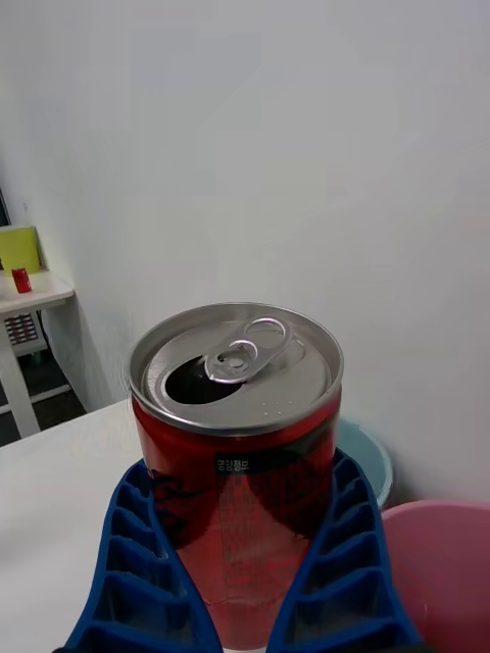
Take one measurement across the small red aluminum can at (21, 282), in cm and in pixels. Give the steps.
Actual size ≈ 9.3 cm
Opposite edges: (18, 268), (24, 292)
Apparent size = √((24 - 18)² + (292 - 268)²) = 25 px
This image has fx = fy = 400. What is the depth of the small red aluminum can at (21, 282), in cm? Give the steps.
Depth = focal length · actual size / apparent size = 400 · 9.3 / 25 = 148.8 cm
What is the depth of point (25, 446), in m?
0.786
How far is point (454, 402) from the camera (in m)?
0.293
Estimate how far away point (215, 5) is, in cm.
39.4
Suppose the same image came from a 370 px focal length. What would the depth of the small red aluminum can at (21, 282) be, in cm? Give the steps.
Depth = focal length · actual size / apparent size = 370 · 9.3 / 25 = 137.6 cm
